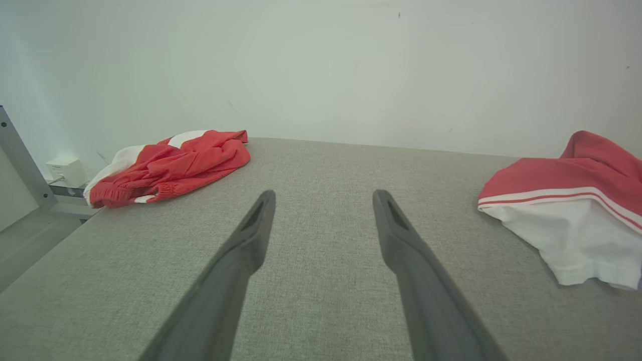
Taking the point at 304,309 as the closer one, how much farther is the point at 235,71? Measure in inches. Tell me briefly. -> Around 15.5 inches, I think.
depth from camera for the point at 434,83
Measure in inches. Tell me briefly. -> Depth: 22.4 inches.
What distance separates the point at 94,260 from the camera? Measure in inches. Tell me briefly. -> Maybe 8.9 inches.
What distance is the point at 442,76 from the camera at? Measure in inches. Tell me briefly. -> 22.1 inches.
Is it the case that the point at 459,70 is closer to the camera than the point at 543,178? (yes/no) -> No.
